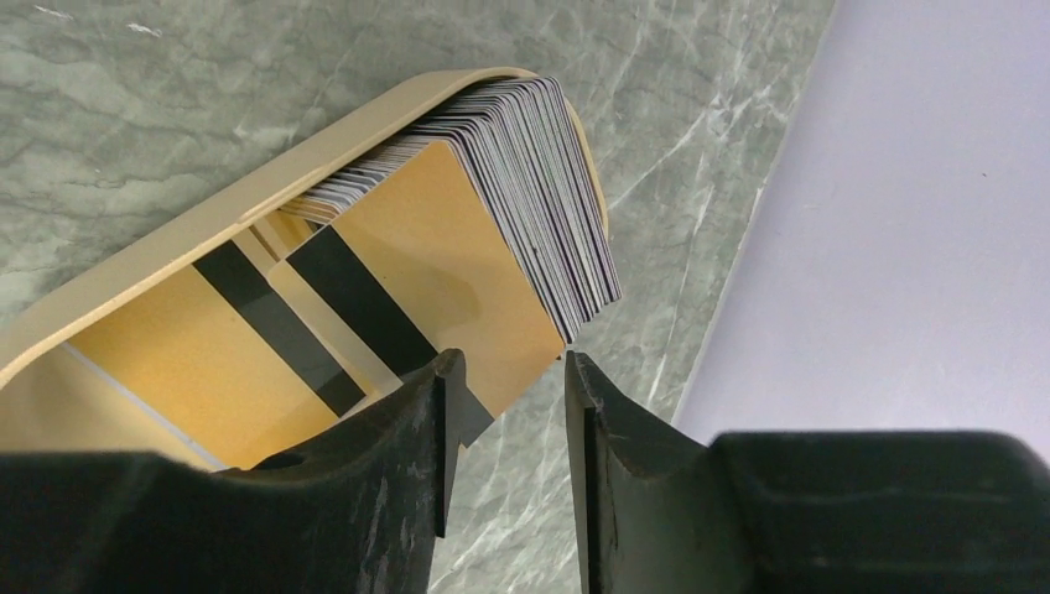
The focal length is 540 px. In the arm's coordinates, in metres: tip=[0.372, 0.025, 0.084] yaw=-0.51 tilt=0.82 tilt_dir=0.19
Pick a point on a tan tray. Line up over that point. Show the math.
Tan tray: pixel (67, 411)
Spot straight below the gripper: (480, 340)
Offset right in the picture ≈ -0.101 m
Offset up in the picture ≈ -0.013 m
Picture right, in the arm's axes = (cos(yaw), sin(yaw)) = (cos(-0.51), sin(-0.51)) = (0.873, -0.488)
Picture up, in the arm's axes = (-sin(yaw), cos(yaw)) = (0.488, 0.873)
Move = offset right * picture right + offset up * picture up = -0.101 * (0.873, -0.488) + (-0.013) * (0.488, 0.873) = (-0.095, 0.038) m
Target = tip + move = (0.372, 0.025) + (-0.095, 0.038) = (0.277, 0.063) m
Distance to move = sqrt((-0.095)^2 + 0.038^2) = 0.102 m
Lined up before the move (within 0.02 m)? 0.102 >= 0.02, so no
